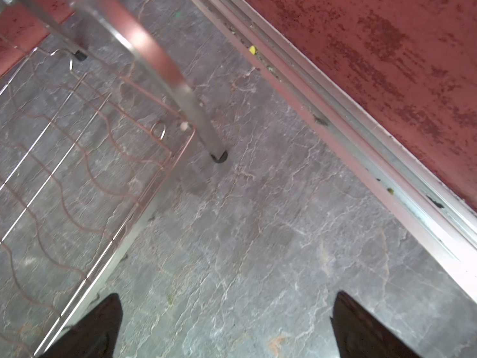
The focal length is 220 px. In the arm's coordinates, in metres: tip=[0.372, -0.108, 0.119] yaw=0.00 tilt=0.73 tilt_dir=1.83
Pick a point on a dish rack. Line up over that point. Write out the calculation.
Dish rack: pixel (48, 168)
Spot straight below the gripper: (248, 272)
Error right in the image ≈ -0.232 m
Error up in the image ≈ 0.107 m
Image right, in the arm's axes = (cos(yaw), sin(yaw)) = (cos(0.00), sin(0.00)) = (1.000, 0.000)
Image up, in the arm's axes = (-sin(yaw), cos(yaw)) = (0.000, 1.000)
Move = error right × image right + error up × image up = -0.232 × (1.000, 0.000) + 0.107 × (0.000, 1.000) = (-0.232, 0.107) m
Target = tip + move = (0.372, -0.108) + (-0.232, 0.107) = (0.140, -0.001) m
Length of the move = √((-0.232)² + 0.107²) = 0.255 m
Lined up before the move (within 0.02 m)? 0.255 ≥ 0.02, so no
